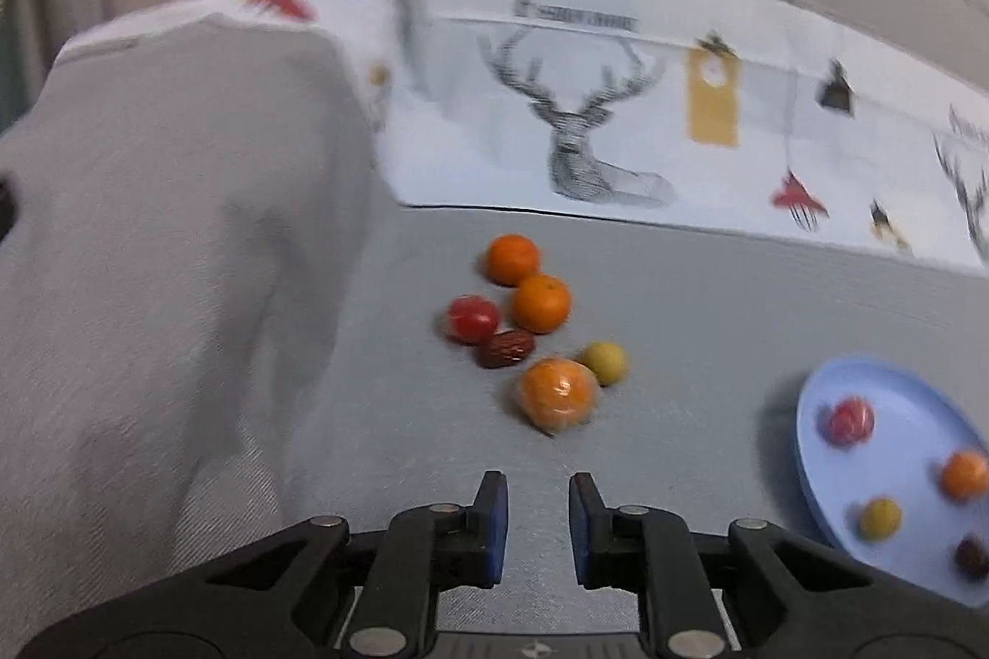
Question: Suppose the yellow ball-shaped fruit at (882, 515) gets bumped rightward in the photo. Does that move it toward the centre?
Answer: no

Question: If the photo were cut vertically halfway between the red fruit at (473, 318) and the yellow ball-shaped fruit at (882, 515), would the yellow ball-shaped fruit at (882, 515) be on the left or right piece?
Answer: right

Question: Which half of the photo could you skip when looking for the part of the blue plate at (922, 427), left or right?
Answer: left

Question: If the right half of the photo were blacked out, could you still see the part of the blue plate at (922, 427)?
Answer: no

